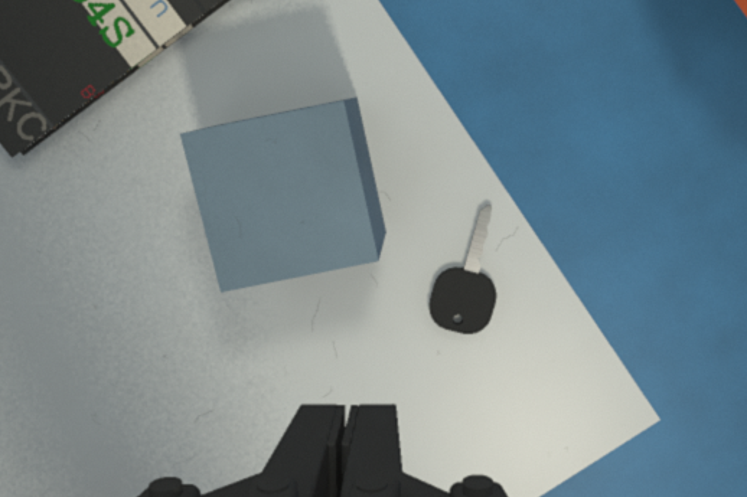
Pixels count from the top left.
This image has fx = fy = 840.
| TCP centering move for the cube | left: 3.0 cm, up: 3.5 cm |
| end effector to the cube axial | 11.8 cm |
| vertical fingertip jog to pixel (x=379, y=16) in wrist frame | up: 9.4 cm |
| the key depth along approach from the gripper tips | 16.7 cm |
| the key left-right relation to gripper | right |
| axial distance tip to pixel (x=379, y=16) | 17.0 cm |
